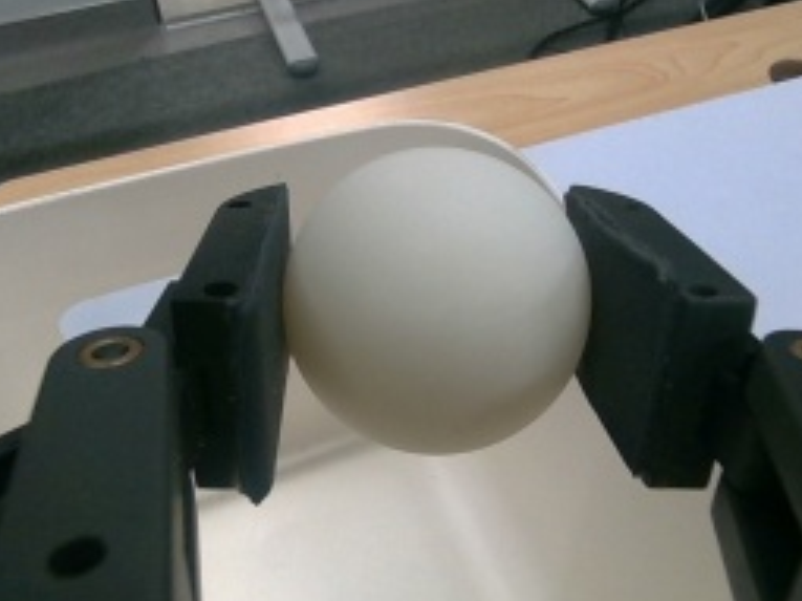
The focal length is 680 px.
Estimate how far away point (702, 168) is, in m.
0.389
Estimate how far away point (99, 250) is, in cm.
18.4
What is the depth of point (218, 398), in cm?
8.5
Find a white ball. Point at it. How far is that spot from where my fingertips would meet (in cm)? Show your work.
Where the fingertips would meet: at (412, 272), depth ≈ 10.8 cm
White ball: at (435, 300), depth ≈ 9.6 cm
Ahead = object depth - fingertip depth = 9.6 - 10.8 = -1.2 cm
Right of the fingertips ≈ 0.3 cm
Down from the fingertips ≈ 0.4 cm
Distance = √(ahead² + right² + down²) = √((-1.2)² + 0.3² + 0.4²) = 1.3 cm
